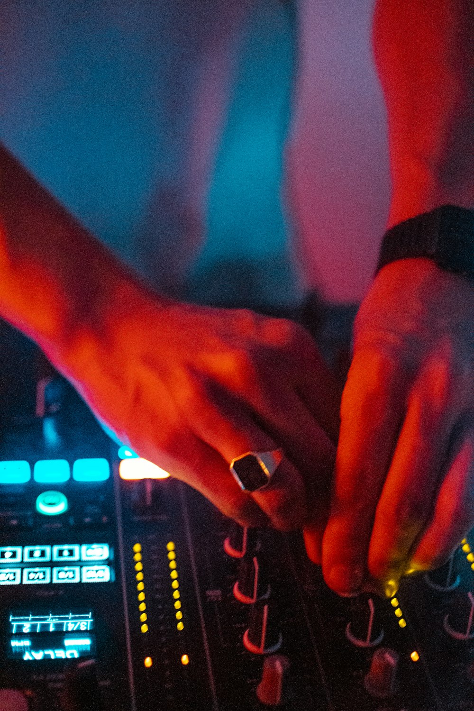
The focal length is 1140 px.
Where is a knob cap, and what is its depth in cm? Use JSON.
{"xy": [262, 631], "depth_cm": 39.0}
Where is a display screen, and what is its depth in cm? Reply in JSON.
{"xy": [50, 636], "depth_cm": 38.7}
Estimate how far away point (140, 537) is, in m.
0.43
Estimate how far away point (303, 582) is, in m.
0.42
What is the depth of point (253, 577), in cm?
40.6
